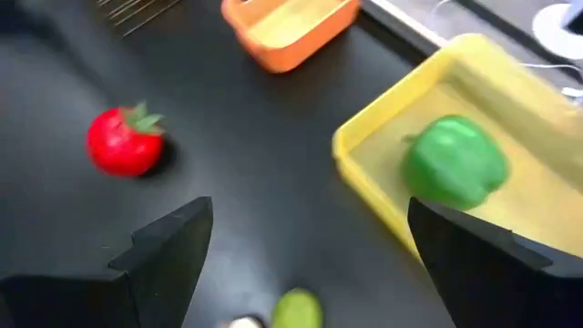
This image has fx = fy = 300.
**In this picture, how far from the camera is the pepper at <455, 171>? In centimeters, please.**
about 24.2 cm

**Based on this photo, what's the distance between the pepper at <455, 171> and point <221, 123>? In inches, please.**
about 9.7 in

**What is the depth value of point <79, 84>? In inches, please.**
about 15.1 in

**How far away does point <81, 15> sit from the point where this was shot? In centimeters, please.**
about 42.4 cm

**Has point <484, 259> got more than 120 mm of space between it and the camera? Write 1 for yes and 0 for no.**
0

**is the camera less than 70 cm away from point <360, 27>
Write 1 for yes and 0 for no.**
1

